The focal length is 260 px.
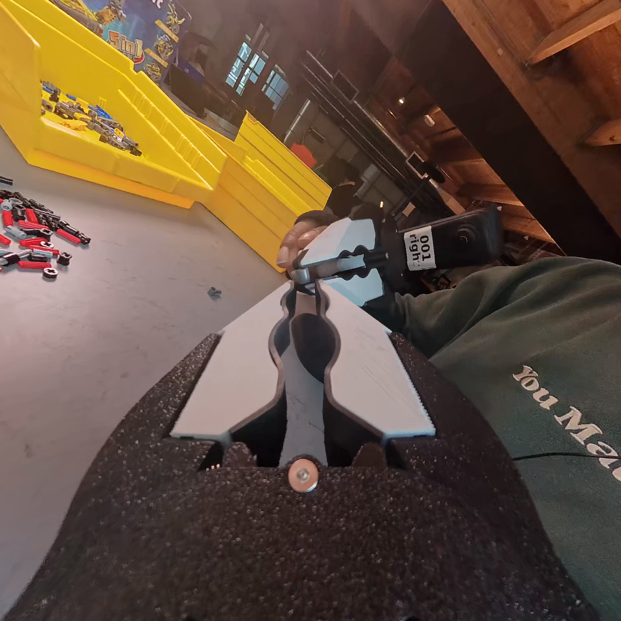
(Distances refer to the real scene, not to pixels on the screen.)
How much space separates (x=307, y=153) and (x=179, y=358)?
3.25m

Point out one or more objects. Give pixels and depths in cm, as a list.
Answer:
- grey bench (101, 336): 18.0 cm

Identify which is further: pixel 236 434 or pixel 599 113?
pixel 599 113

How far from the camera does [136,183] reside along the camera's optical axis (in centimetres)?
32.6

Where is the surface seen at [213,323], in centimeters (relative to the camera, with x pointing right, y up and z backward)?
(-9.8, -1.4, -26.4)

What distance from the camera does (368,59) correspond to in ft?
13.40

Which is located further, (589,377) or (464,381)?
(464,381)

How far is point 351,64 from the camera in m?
4.24

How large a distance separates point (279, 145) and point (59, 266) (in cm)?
62.1

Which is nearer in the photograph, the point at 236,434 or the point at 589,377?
the point at 236,434

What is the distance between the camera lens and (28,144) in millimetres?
239

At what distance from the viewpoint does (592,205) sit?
337.6 cm

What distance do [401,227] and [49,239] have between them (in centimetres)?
505.6

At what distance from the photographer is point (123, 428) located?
0.07m

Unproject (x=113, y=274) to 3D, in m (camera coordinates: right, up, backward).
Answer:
(-0.171, 0.031, -0.226)

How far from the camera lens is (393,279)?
0.24 metres

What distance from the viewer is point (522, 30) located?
2.74 m

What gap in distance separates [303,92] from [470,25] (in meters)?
2.57
